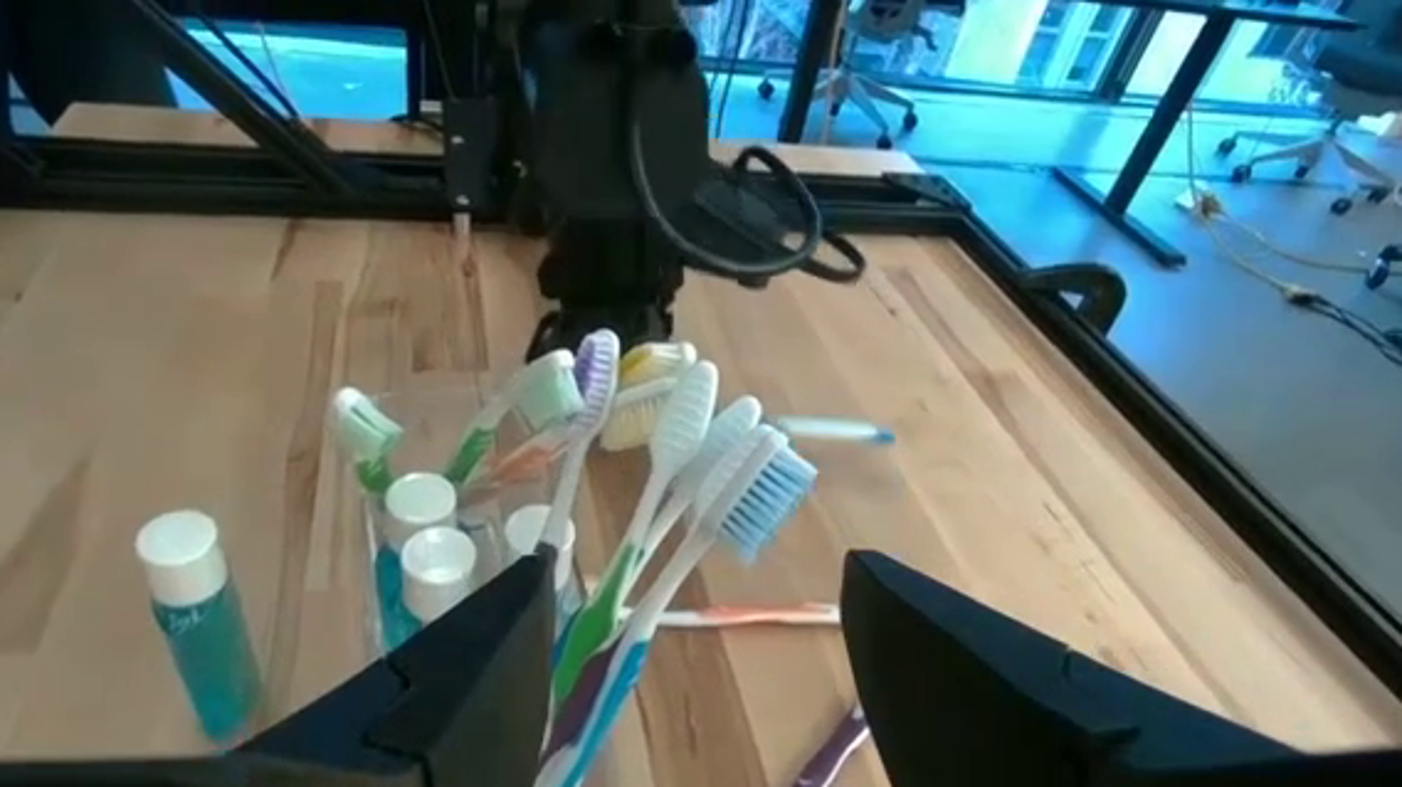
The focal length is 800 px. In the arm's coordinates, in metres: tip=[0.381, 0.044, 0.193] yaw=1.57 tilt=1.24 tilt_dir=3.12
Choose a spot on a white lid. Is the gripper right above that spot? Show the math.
White lid: at (178, 539)
Going straight down, the gripper lands: below the image
Offset right in the image ≈ -0.141 m
Offset up in the image ≈ 0.092 m
Image right, in the arm's axes = (cos(yaw), sin(yaw)) = (cos(1.57), sin(1.57)) = (0.001, 1.000)
Image up, in the arm's axes = (-sin(yaw), cos(yaw)) = (-1.000, 0.001)
Move = offset right × image right + offset up × image up = -0.141 × (0.001, 1.000) + 0.092 × (-1.000, 0.001) = (-0.092, -0.141) m
New position = tip + move = (0.381, 0.044) + (-0.092, -0.141) = (0.289, -0.097) m
Length of the move = √((-0.092)² + (-0.141)²) = 0.168 m
Lined up (within 0.02 m)? 0.168 ≥ 0.02, so no
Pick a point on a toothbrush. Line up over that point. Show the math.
Toothbrush: at (687, 410)
Going straight down, the gripper lands: below the image
Offset right in the image ≈ 0.005 m
Offset up in the image ≈ 0.091 m
Image right, in the arm's axes = (cos(yaw), sin(yaw)) = (cos(1.57), sin(1.57)) = (0.001, 1.000)
Image up, in the arm's axes = (-sin(yaw), cos(yaw)) = (-1.000, 0.001)
Move = offset right × image right + offset up × image up = 0.005 × (0.001, 1.000) + 0.091 × (-1.000, 0.001) = (-0.091, 0.005) m
New position = tip + move = (0.381, 0.044) + (-0.091, 0.005) = (0.290, 0.049) m
Length of the move = √((-0.091)² + 0.005²) = 0.091 m
Lined up before moving (within 0.02 m)? 0.091 ≥ 0.02, so no
